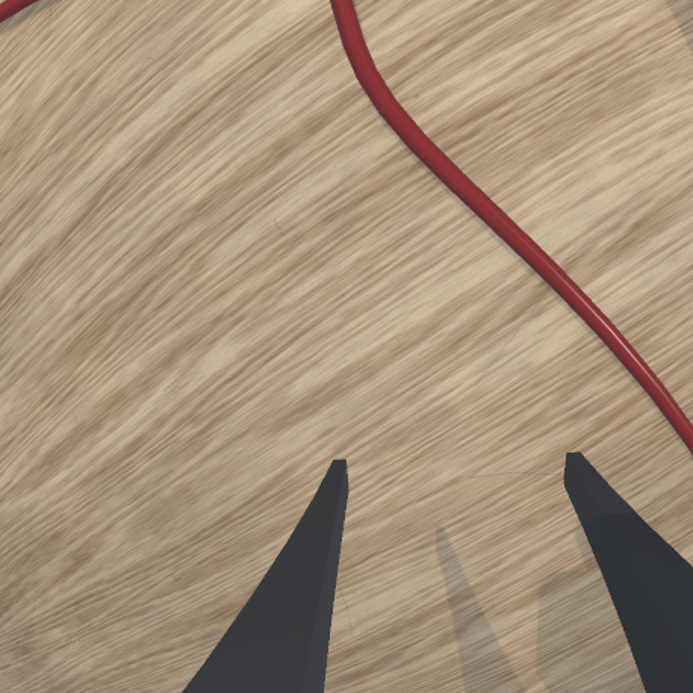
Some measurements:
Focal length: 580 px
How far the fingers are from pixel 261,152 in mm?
Approx. 107 mm.
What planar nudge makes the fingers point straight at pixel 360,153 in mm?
Left by 23 mm / up by 63 mm.
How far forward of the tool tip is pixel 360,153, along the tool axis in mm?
Approx. 67 mm.
